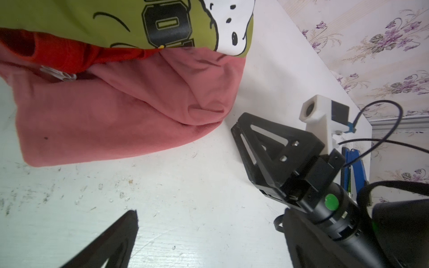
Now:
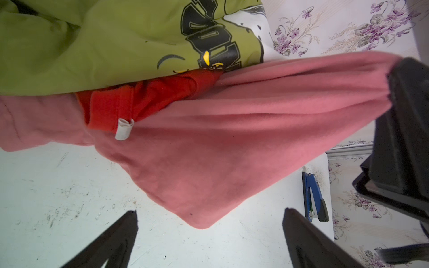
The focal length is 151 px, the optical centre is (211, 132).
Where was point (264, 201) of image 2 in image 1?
hidden
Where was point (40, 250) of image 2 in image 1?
out of view
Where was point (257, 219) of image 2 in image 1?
hidden
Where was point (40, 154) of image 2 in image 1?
out of view
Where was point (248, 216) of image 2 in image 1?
hidden
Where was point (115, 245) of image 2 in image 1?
on the gripper
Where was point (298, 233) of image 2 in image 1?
on the gripper
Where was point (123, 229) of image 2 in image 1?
on the gripper
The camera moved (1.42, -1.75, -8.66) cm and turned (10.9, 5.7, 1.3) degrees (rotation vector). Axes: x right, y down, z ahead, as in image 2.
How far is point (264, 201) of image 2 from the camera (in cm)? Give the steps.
Same point in image 1: hidden, so can't triangulate
Estimated depth ≈ 41.4 cm
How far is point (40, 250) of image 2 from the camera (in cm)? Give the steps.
Same point in image 1: out of view, so can't triangulate
Estimated depth ≈ 17.0 cm
